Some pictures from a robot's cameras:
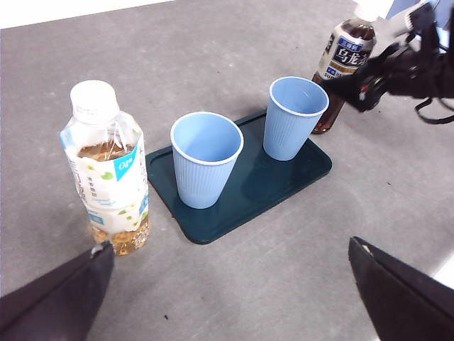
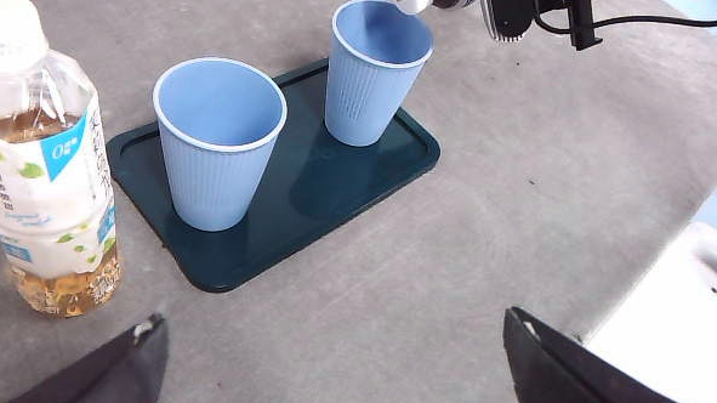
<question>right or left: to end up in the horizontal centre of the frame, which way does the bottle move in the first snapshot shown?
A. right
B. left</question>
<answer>A</answer>
